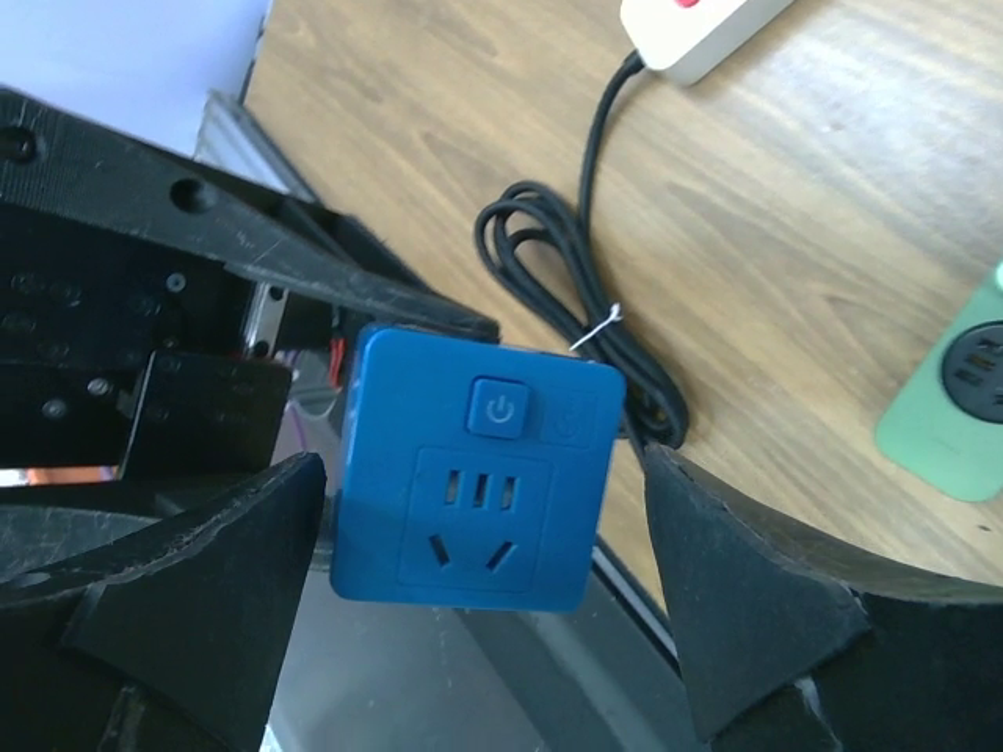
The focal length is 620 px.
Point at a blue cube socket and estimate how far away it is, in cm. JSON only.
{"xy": [478, 445], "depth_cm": 13.4}
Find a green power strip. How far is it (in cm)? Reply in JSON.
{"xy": [942, 431], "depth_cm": 22.9}
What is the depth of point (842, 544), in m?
0.089
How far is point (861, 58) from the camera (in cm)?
25.6
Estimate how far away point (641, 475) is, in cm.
34.7
